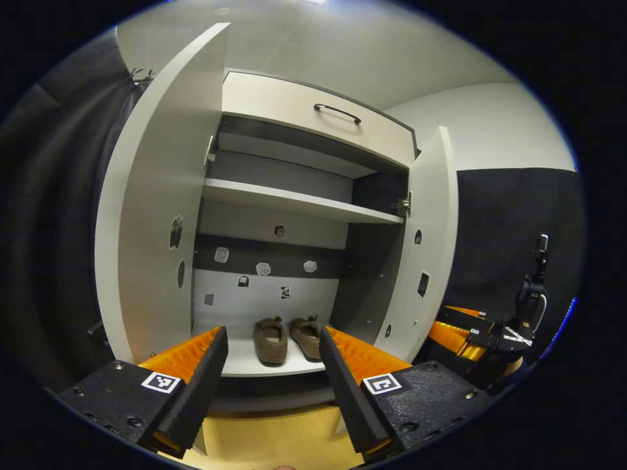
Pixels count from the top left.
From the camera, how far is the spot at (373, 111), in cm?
43.2 centimeters, roughly.
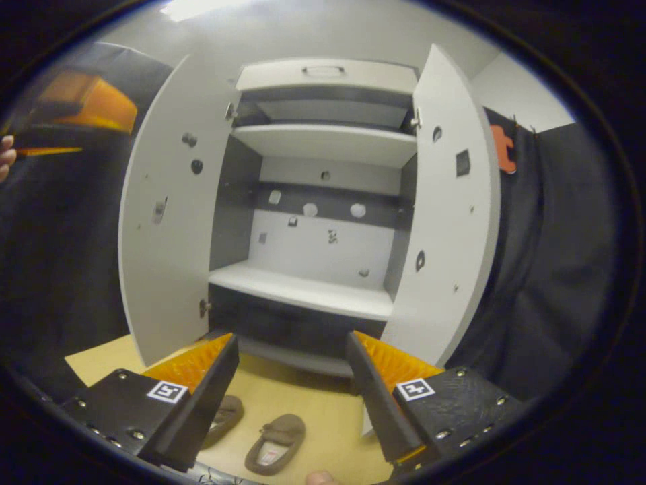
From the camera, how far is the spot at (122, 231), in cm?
21.8 centimeters, roughly.
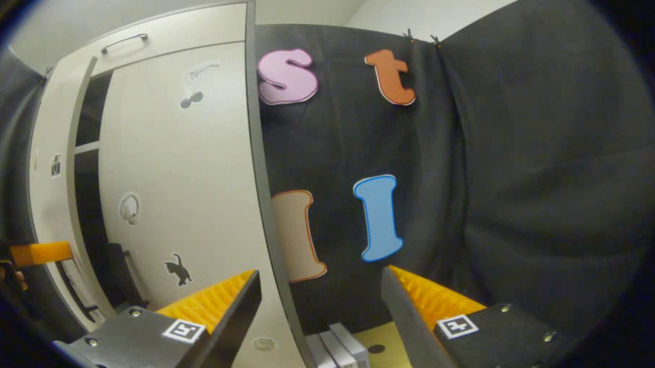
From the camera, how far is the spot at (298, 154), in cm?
63.7 centimeters, roughly.
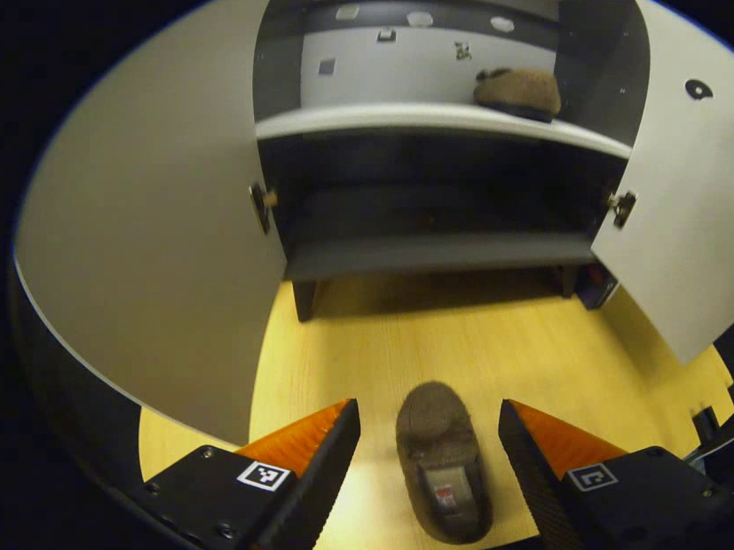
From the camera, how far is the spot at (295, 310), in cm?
43.2 centimeters, roughly.
